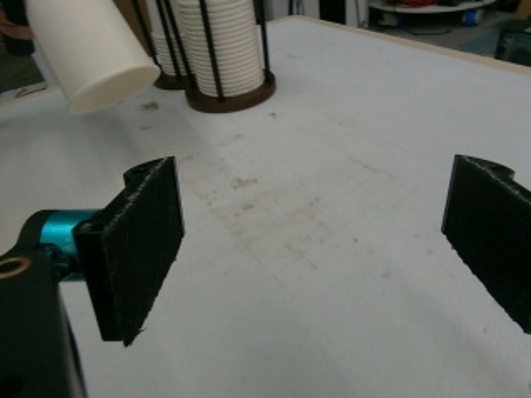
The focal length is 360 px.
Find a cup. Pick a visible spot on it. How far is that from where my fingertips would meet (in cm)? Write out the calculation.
Where the fingertips would meet: at (313, 218), depth ≈ 11.2 cm
Cup: at (89, 49), depth ≈ 23.1 cm
Forward = object depth - fingertip depth = 23.1 - 11.2 = 11.9 cm
Right of the fingertips ≈ -13.4 cm
Down from the fingertips ≈ -10.2 cm
Distance = sqrt(forward^2 + right^2 + down^2) = sqrt(11.9^2 + (-13.4)^2 + (-10.2)^2) = 20.6 cm
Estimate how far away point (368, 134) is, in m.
0.326
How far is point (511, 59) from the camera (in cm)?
131.3
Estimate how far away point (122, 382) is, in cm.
17.6
